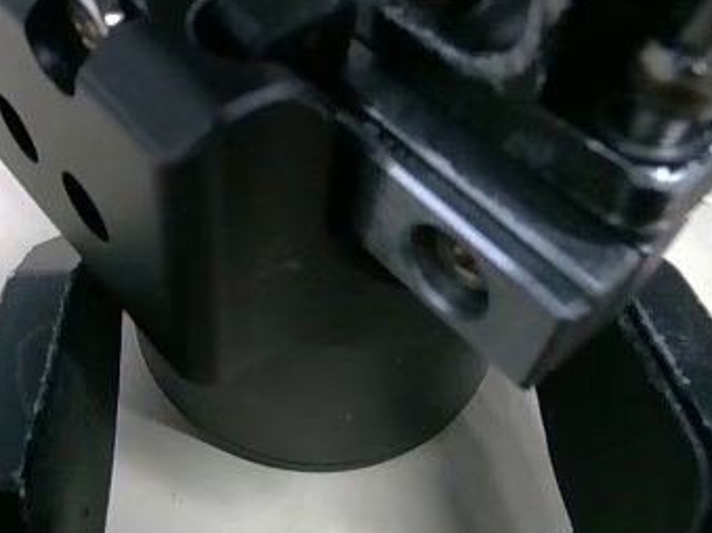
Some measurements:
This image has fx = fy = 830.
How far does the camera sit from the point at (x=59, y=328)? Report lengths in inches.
2.6
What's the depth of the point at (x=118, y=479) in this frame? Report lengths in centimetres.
9.5
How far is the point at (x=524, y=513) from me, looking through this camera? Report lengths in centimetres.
9.9
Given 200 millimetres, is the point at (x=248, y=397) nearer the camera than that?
yes
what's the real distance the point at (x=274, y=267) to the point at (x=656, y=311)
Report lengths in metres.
0.033
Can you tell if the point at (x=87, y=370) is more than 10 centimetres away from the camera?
no
